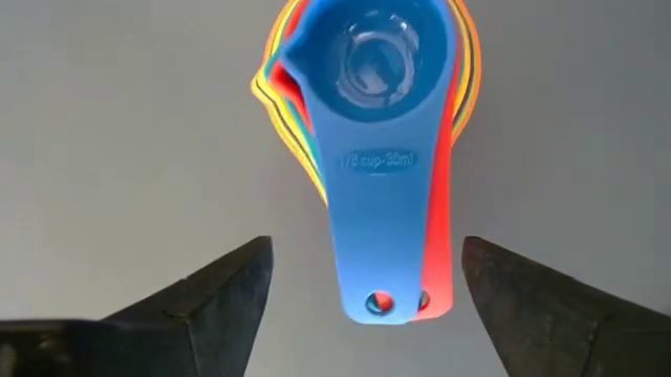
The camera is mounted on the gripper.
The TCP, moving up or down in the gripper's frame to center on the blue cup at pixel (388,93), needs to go 4.7cm up.
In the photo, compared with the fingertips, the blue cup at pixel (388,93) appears higher.
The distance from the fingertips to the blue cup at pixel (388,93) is 5.2cm.
